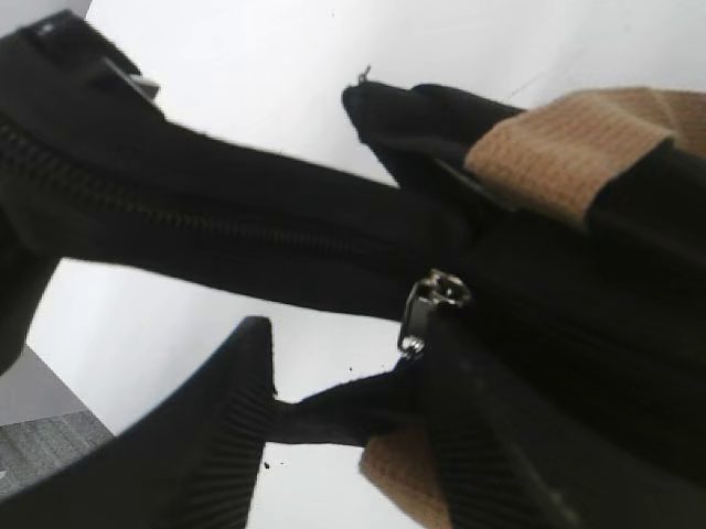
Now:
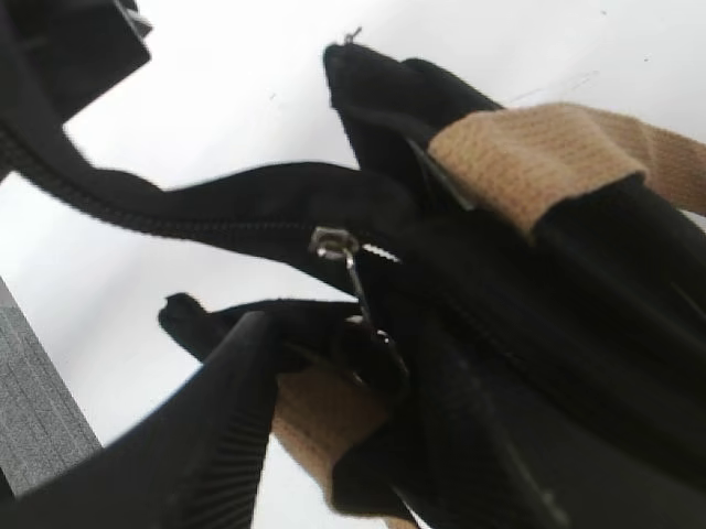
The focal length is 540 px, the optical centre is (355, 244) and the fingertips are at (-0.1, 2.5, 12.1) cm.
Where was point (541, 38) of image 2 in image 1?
[527, 32]
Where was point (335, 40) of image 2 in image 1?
[350, 82]
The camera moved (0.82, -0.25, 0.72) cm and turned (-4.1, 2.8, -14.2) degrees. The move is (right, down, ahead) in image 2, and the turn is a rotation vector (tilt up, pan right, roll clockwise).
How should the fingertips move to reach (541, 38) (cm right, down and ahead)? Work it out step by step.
Same point in image 1: (527, 32)
Lens distortion: small, but the shift is too small to rely on once the turn is undone
Depth: about 26.8 cm
Right of the camera = (x - centre x) * depth / focal length = (541 - 355) * 26.8 / 540 = 9.2 cm
Down from the camera = (y - centre y) * depth / focal length = (38 - 244) * 26.8 / 540 = -10.2 cm
Offset = (right, down, depth) - fingertips = (9.2, -10.2, 26.8) - (-0.1, 2.5, 12.1) = (9.3, -12.7, 14.7) cm
Would closing now pinch that exact spot? no
